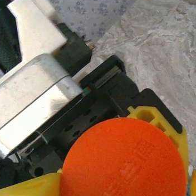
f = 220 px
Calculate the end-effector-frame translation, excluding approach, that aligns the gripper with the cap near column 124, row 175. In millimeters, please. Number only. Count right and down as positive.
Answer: (-2, -11)
